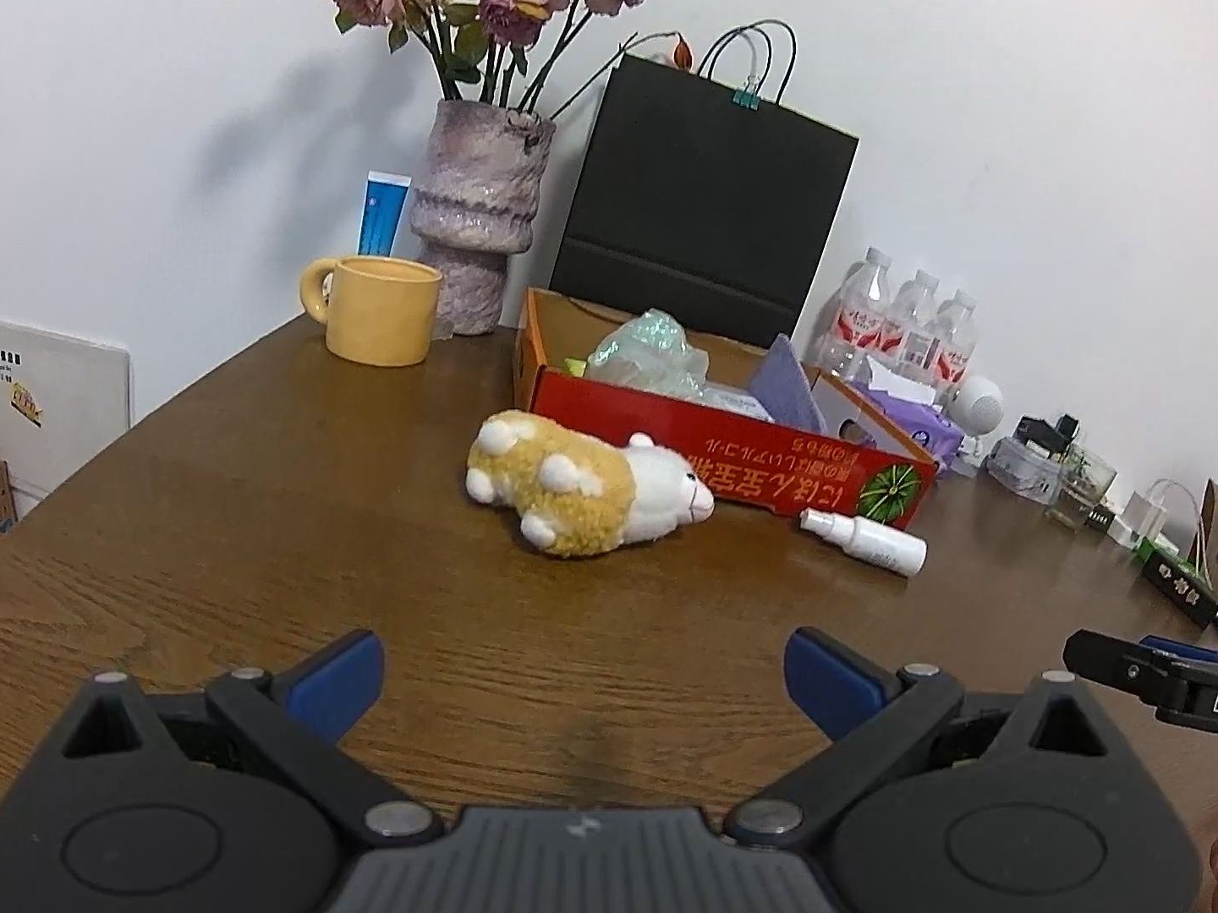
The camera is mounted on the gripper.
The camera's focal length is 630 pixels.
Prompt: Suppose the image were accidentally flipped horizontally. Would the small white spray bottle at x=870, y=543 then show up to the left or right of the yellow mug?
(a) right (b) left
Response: b

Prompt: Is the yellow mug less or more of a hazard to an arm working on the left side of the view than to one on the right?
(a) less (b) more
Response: b

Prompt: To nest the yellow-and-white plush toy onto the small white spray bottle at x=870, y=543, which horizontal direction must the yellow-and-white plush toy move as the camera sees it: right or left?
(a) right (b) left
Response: a

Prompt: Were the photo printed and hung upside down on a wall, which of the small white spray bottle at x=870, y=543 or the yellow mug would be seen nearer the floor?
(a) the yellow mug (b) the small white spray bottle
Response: a

